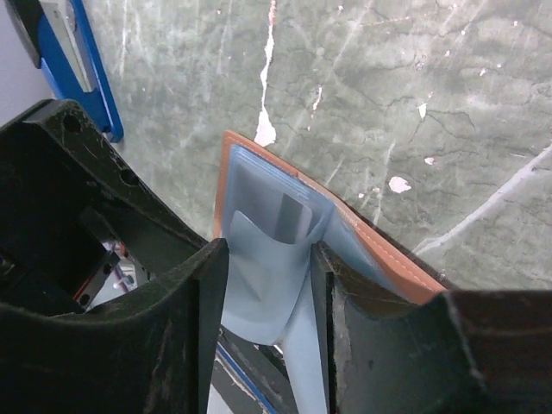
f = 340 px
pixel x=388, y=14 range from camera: 11.8 cm
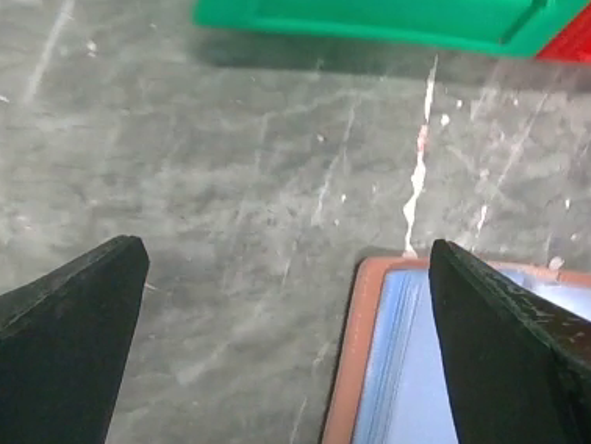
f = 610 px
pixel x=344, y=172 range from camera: 22.8 cm
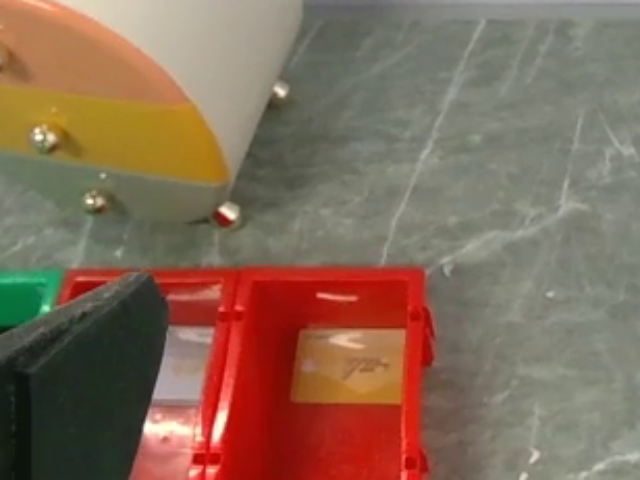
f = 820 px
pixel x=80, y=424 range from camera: 12.3 cm
